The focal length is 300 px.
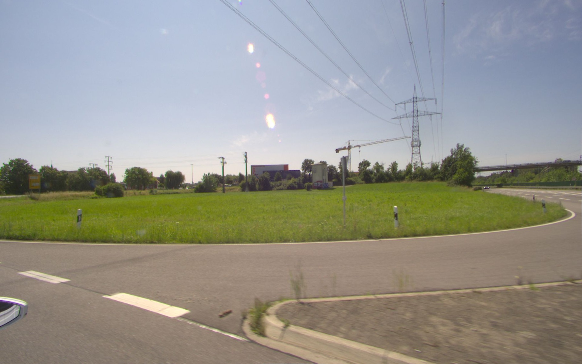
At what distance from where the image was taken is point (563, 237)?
949cm

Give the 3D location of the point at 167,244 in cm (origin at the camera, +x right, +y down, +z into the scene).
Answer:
(-379, 166, 911)

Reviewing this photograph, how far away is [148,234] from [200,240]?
194 cm

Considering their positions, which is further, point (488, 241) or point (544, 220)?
point (544, 220)

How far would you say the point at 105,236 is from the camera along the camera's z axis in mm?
9645

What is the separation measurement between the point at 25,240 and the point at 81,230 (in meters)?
1.67

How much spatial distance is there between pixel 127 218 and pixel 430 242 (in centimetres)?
1875

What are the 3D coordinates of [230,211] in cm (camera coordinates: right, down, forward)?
(-503, 189, 2467)

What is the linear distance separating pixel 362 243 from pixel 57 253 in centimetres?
820

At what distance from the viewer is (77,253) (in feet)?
25.0

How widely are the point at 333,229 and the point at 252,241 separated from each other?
319cm

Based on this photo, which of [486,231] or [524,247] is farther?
[486,231]

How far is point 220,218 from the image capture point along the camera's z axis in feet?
61.2

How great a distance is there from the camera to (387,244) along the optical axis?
867 cm

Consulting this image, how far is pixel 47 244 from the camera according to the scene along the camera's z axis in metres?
9.10

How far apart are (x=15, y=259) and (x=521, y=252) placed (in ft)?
39.0

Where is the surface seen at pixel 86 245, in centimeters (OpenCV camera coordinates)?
(-606, 166, 882)

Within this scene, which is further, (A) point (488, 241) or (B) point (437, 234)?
(B) point (437, 234)

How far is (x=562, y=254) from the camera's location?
6.91 m

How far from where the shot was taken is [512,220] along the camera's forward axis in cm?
1309

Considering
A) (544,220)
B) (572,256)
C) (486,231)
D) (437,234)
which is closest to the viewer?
(572,256)

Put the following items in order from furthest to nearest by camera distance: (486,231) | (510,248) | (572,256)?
(486,231), (510,248), (572,256)

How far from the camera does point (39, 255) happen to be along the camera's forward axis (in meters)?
7.37
